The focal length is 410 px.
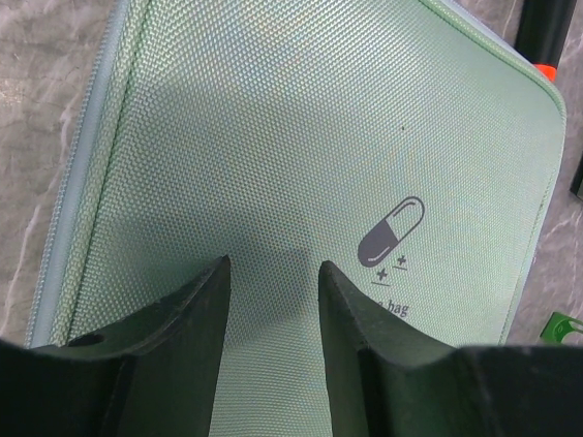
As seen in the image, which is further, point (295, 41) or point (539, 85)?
point (539, 85)

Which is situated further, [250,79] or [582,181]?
[582,181]

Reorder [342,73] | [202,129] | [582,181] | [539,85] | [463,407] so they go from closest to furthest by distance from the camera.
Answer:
[463,407], [202,129], [342,73], [539,85], [582,181]

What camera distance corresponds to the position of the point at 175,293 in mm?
106

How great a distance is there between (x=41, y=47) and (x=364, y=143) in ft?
0.49

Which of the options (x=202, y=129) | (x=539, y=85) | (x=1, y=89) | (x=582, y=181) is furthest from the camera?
(x=582, y=181)

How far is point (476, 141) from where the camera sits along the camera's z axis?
19.8 cm

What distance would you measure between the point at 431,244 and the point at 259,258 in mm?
93

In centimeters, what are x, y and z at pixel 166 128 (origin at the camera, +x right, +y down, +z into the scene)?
(-3.8, -2.8, 12.4)

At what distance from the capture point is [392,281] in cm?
19.2

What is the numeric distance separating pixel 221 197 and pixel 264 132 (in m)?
0.03

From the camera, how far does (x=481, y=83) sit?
0.19 m

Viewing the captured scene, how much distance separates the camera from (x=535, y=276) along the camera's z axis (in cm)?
44.7

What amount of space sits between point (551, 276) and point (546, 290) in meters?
0.02

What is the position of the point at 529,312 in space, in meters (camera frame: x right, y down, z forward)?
(0.271, 0.107, 0.456)

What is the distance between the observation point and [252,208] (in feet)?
0.48

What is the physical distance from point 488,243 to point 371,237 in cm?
8.6

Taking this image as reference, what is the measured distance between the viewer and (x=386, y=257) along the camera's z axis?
0.19 meters

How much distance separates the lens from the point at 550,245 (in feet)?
1.48

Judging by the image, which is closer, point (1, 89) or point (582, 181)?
point (1, 89)

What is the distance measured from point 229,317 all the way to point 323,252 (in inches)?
1.81

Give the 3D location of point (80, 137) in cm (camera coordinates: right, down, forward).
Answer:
(-6.1, -2.3, 11.5)

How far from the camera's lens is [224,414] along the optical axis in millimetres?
161
